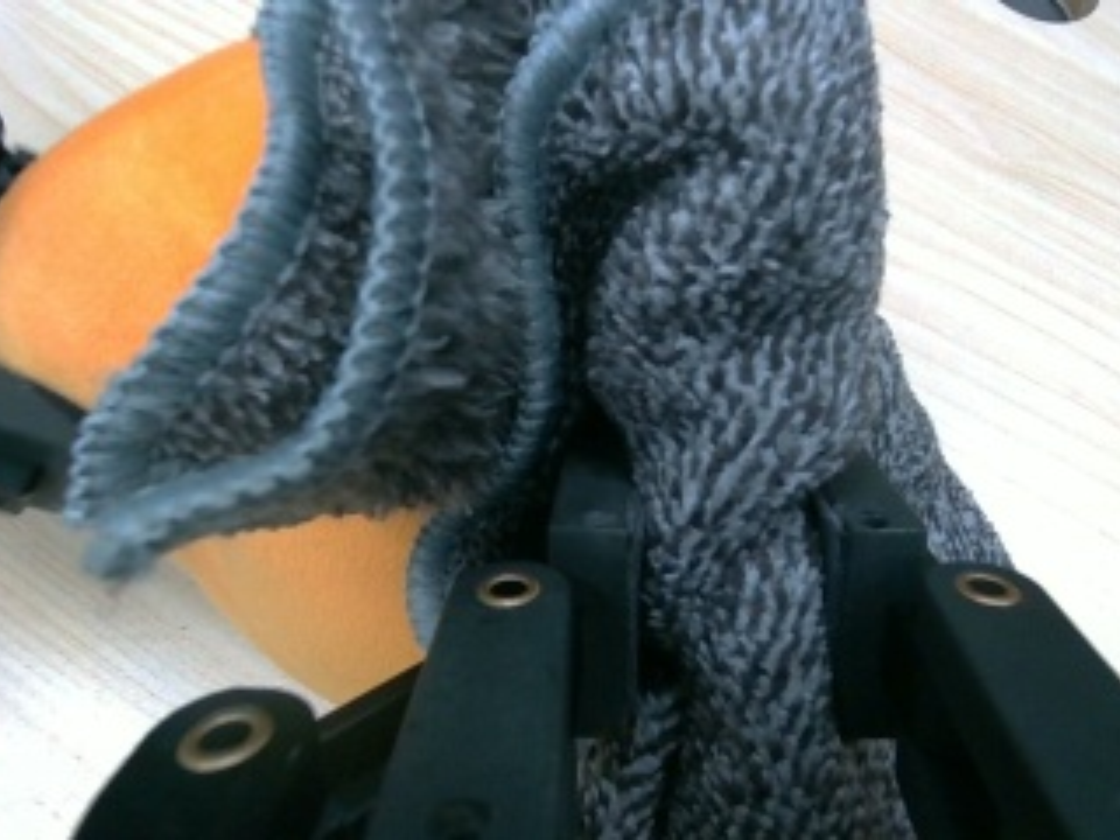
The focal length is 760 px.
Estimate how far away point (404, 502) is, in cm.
9.1
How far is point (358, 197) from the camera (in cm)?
7.8
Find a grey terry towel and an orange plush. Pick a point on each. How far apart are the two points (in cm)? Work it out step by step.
Grey terry towel: at (561, 215), depth ~ 7.9 cm
Orange plush: at (113, 218), depth ~ 8.5 cm
Gap in the image plane ~ 5.1 cm
Depth gap = 8.5 - 7.9 = 0.6 cm
Straight-line distance = sqrt(gap in the image plane**2 + depth gap**2) = sqrt(5.1**2 + 0.6**2) = 5.1 cm
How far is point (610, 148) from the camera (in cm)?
7.3
